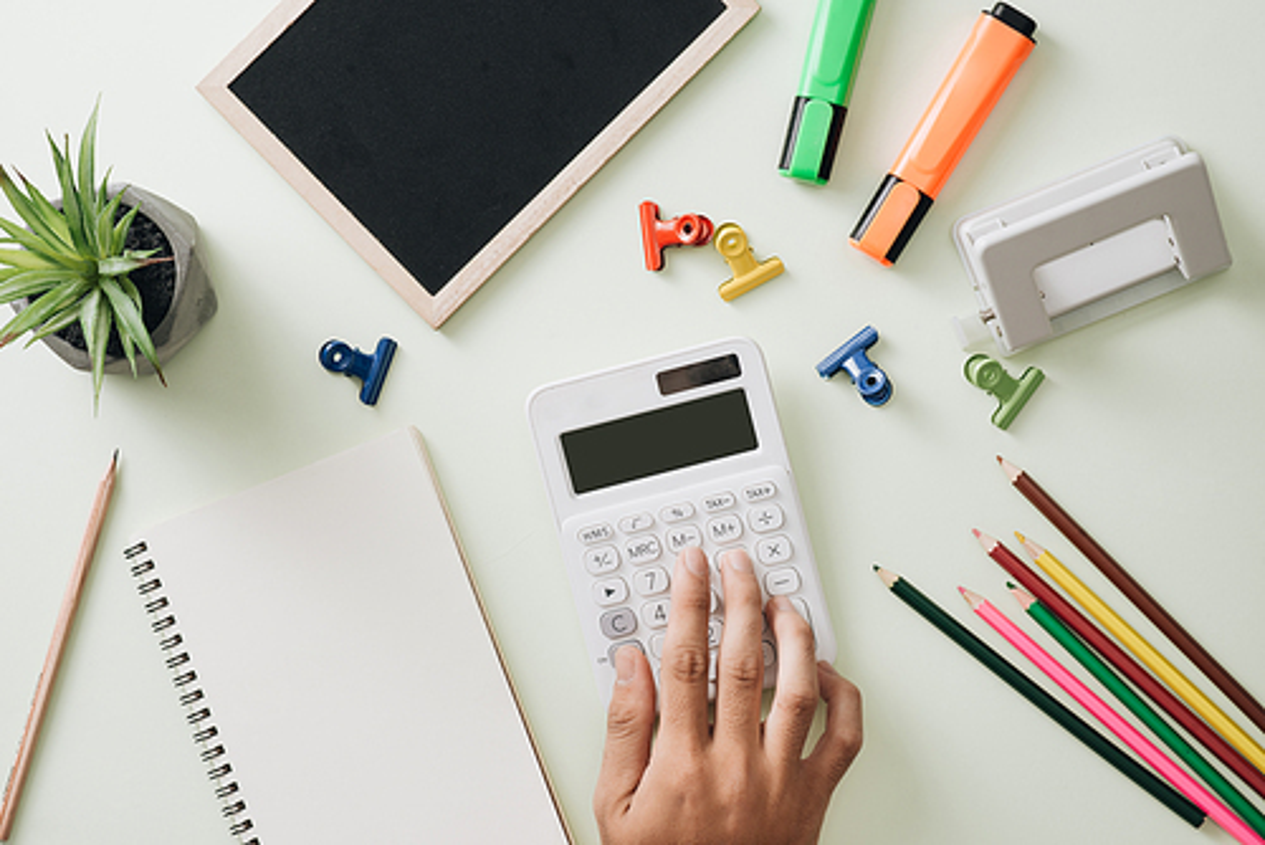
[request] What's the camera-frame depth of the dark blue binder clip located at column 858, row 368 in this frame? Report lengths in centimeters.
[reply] ~45.0 cm
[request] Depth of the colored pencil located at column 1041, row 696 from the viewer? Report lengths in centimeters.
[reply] ~45.7 cm
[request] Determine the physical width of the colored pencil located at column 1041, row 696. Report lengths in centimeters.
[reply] ~0.8 cm
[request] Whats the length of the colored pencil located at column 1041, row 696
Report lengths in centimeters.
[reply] ~17.5 cm
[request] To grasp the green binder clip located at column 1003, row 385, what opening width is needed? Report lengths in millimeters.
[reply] ~30 mm
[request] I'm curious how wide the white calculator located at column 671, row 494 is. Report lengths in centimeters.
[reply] ~9.9 cm
